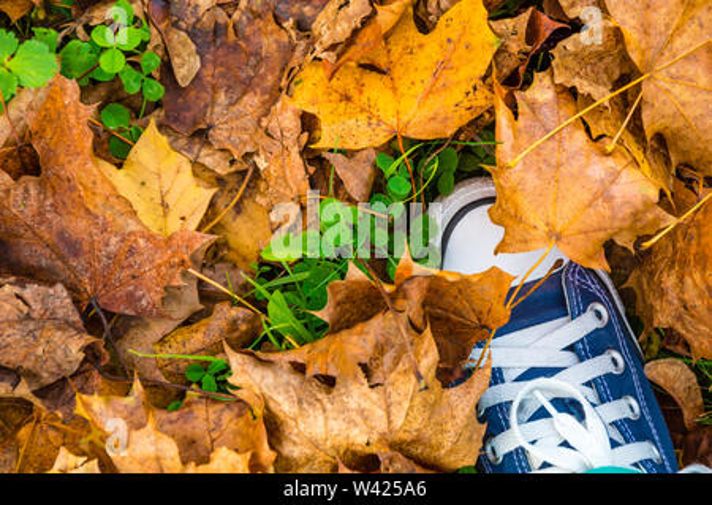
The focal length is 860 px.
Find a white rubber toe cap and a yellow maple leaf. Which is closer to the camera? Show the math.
White rubber toe cap: at (480, 235), depth ≈ 51.2 cm
Yellow maple leaf: at (160, 186), depth ≈ 45.5 cm
Compare the depths: 45.5 < 51.2
Answer: yellow maple leaf
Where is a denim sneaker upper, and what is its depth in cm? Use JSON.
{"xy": [556, 360], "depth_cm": 50.8}
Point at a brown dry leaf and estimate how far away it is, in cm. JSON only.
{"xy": [367, 404], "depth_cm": 41.8}
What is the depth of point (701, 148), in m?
0.455
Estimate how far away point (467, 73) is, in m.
0.458
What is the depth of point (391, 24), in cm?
45.2
